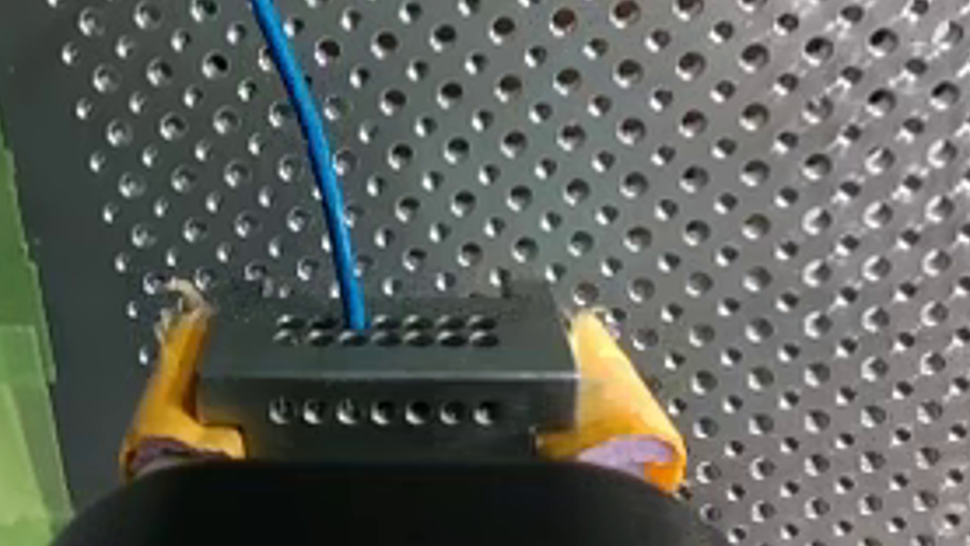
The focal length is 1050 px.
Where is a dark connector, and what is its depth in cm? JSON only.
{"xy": [393, 351], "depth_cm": 12.2}
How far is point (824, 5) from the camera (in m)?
0.34
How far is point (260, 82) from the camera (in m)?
0.36
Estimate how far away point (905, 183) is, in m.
0.36
